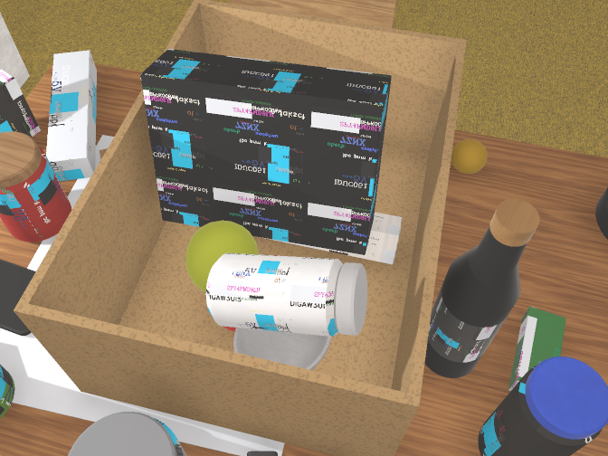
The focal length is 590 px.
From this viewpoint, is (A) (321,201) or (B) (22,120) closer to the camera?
(A) (321,201)

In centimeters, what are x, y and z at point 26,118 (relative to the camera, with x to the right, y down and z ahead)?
(-35.0, -13.9, 74.8)

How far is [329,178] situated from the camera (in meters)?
0.538

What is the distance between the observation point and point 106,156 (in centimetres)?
52.6

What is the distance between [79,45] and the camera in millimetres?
2072

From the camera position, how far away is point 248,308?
1.488 feet

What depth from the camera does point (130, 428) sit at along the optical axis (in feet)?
1.495

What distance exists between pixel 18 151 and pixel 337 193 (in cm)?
33.1

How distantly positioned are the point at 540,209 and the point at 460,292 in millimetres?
290

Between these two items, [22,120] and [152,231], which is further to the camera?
[22,120]

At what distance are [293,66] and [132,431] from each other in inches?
13.24

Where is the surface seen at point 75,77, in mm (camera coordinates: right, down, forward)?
(-301, -199, 782)

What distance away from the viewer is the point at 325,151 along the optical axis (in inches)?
20.55

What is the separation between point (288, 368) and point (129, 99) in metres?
0.534

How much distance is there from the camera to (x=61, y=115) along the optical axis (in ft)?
2.432

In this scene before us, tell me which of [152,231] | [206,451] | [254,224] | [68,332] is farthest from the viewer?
[152,231]

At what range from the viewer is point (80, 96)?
0.761 meters
